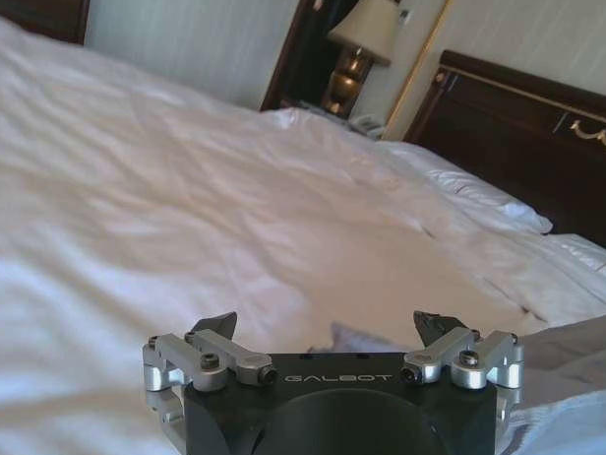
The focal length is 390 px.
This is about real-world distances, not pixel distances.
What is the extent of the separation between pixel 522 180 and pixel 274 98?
7.997 feet

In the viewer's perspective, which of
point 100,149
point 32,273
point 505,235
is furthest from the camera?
point 505,235

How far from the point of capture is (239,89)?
3.537 m

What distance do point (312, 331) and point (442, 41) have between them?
2.298m

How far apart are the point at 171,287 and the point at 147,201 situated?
0.170 meters

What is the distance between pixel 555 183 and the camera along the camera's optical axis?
168.8 cm

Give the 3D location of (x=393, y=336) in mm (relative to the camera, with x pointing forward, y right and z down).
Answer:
(503, 119, 142)

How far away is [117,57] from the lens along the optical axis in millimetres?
2893

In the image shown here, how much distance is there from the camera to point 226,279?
0.445 meters

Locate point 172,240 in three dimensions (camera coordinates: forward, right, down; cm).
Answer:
(45.7, -15.3, 1.6)

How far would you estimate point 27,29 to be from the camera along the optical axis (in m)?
2.190

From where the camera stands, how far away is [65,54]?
1.062 m

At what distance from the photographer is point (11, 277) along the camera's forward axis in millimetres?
315

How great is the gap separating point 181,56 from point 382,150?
2293 mm

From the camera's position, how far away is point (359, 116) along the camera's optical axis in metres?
2.364

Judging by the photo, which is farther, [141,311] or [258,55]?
[258,55]

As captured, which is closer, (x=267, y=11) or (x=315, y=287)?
(x=315, y=287)

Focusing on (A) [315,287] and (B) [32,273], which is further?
(A) [315,287]

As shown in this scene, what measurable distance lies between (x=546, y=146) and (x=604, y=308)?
1176mm

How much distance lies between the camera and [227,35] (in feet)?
10.630

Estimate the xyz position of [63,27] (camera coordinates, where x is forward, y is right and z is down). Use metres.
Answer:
(2.280, -1.408, -1.178)

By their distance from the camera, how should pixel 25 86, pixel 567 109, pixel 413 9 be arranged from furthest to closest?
pixel 413 9 > pixel 567 109 > pixel 25 86

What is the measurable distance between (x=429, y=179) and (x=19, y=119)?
1.266m
